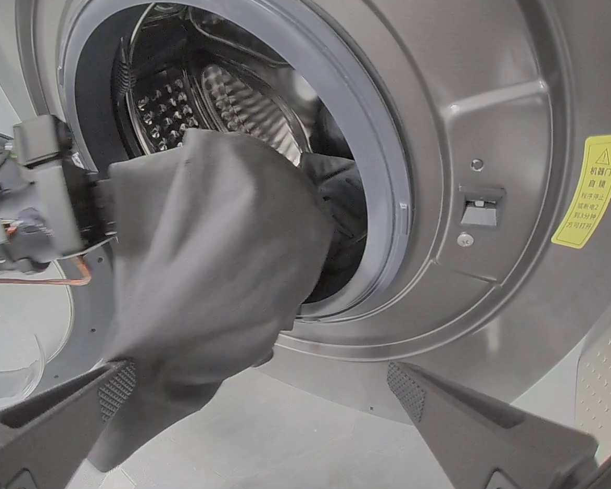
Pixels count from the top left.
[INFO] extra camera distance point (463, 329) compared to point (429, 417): 9.9 cm
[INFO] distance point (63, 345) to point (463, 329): 51.5 cm
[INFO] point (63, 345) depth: 31.0 cm
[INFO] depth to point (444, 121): 9.9 cm
